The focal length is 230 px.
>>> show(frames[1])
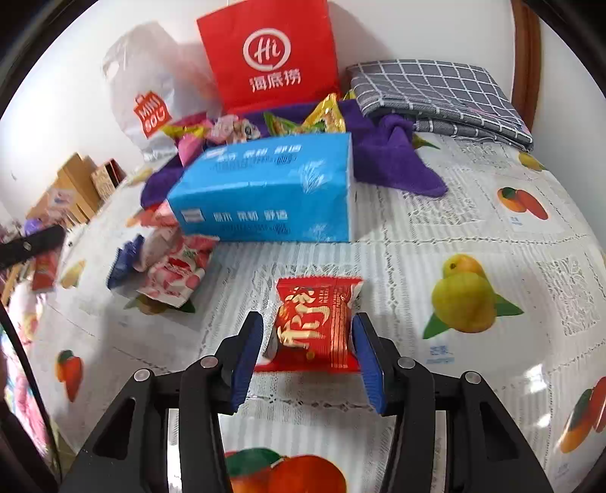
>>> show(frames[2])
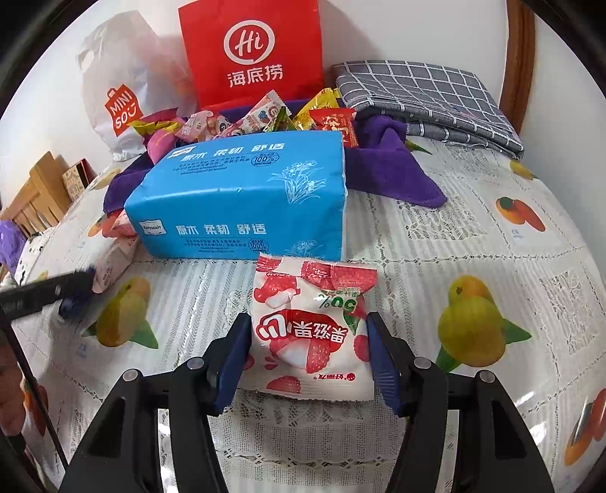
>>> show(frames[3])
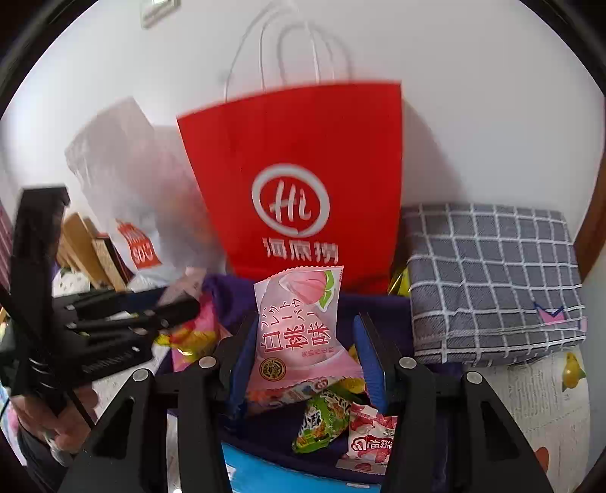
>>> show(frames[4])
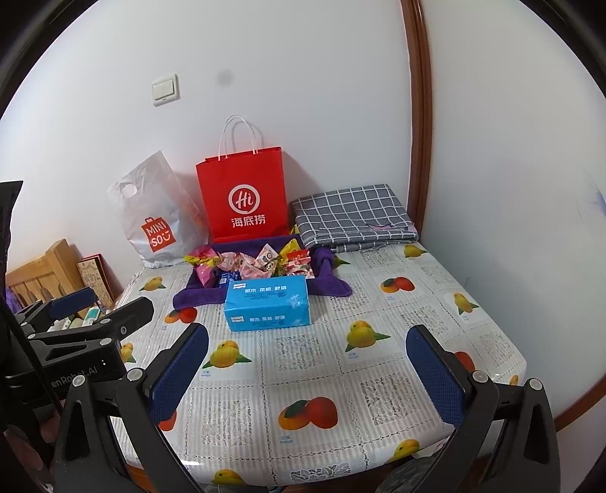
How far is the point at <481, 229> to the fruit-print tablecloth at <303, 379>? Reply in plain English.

As the crow flies, the point at <481, 229> to the fruit-print tablecloth at <303, 379> is 594 millimetres.

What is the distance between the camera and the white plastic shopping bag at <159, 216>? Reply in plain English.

The camera depth at the white plastic shopping bag at <159, 216> is 532 millimetres.

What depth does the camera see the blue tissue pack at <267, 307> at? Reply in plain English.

Judging by eye, the blue tissue pack at <267, 307> is 398 millimetres from the camera.

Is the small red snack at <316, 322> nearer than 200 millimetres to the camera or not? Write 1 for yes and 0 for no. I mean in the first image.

1

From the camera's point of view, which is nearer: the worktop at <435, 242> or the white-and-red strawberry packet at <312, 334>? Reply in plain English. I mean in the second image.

For the worktop at <435, 242> versus the white-and-red strawberry packet at <312, 334>, closer to the camera is the white-and-red strawberry packet.

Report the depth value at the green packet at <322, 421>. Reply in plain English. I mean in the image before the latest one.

The green packet at <322, 421> lies at roughly 161 millimetres from the camera.

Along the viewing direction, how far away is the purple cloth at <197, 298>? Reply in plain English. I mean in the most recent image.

Measured from the camera, the purple cloth at <197, 298> is 472 millimetres away.

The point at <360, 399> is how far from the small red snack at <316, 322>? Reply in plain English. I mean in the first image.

From the small red snack at <316, 322> to the point at <360, 399> it is 52 millimetres.

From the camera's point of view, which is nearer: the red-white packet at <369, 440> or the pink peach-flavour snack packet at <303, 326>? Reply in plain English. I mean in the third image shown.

Of the red-white packet at <369, 440> and the pink peach-flavour snack packet at <303, 326>, the shallower in depth is the pink peach-flavour snack packet.

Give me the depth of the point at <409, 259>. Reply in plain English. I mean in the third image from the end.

The distance from the camera to the point at <409, 259> is 149 millimetres.

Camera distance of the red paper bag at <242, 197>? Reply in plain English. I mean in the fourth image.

The red paper bag at <242, 197> is at a depth of 593 millimetres.

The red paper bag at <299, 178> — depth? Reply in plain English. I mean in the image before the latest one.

The z-distance from the camera to the red paper bag at <299, 178> is 215 millimetres.

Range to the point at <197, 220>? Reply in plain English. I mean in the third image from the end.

The point at <197, 220> appears at a camera distance of 133 millimetres.

